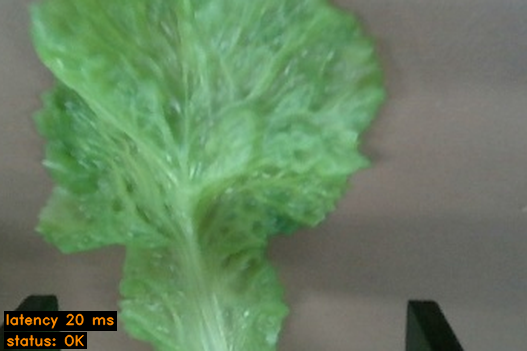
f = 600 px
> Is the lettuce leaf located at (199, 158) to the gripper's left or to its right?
left
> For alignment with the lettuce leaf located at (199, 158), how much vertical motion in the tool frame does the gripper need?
36 mm up
